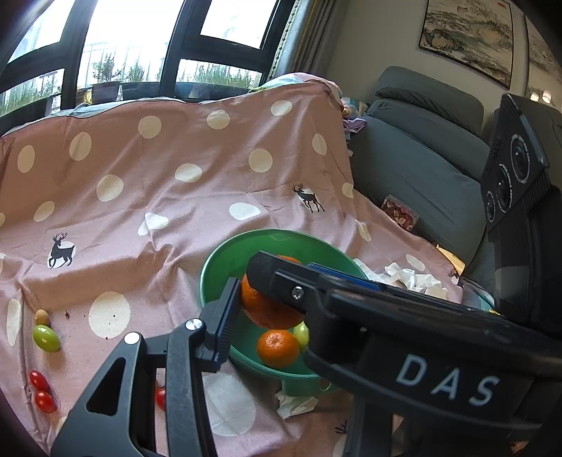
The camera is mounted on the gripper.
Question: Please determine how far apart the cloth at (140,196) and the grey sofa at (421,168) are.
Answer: 847 mm

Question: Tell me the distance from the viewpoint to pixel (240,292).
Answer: Maybe 109 mm.

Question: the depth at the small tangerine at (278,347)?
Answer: The depth is 200 mm.

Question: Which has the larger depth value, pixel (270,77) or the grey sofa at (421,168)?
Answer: That would be pixel (270,77).

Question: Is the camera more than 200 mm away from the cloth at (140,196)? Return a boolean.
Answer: True

